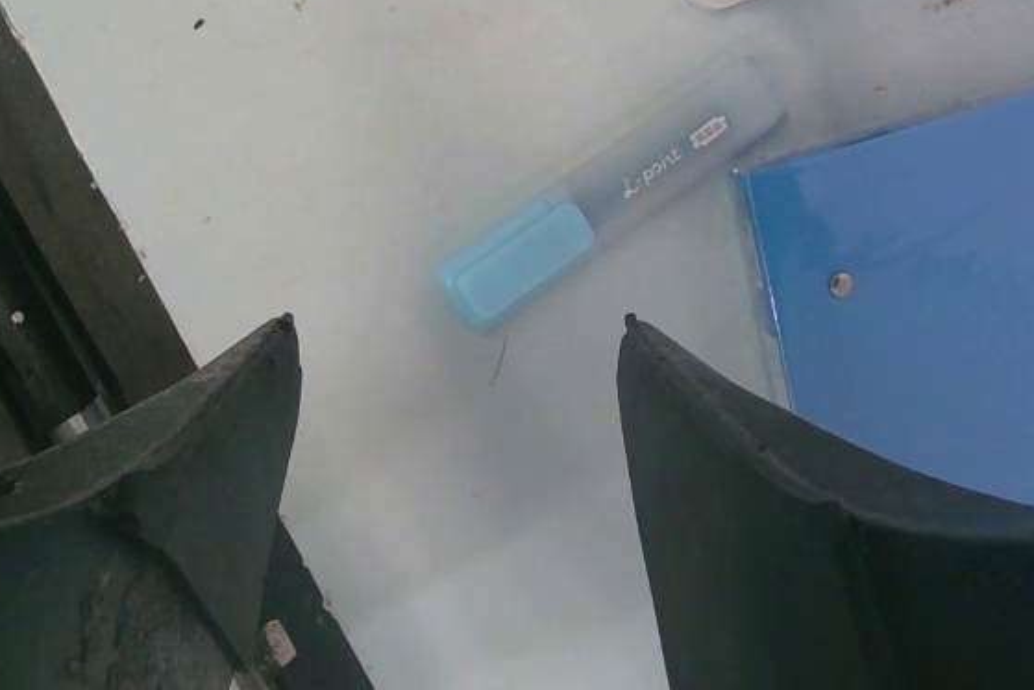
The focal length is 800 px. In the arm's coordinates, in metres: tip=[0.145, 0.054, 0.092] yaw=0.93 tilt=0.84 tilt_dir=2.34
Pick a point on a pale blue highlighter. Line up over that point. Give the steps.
Pale blue highlighter: at (624, 182)
Going straight down, the gripper lands at: (406, 284)
Gap right in the picture ~ 0.062 m
Gap up in the picture ~ 0.030 m
Picture right, in the arm's axes = (cos(yaw), sin(yaw)) = (cos(0.93), sin(0.93)) = (0.598, 0.802)
Picture up, in the arm's axes = (-sin(yaw), cos(yaw)) = (-0.802, 0.598)
Move = gap right * picture right + gap up * picture up = 0.062 * (0.598, 0.802) + 0.030 * (-0.802, 0.598) = (0.013, 0.068) m
New position = tip + move = (0.145, 0.054) + (0.013, 0.068) = (0.158, 0.122) m
Length of the move = sqrt(0.013**2 + 0.068**2) = 0.069 m
Lined up already (within 0.02 m)? 0.069 >= 0.02, so no
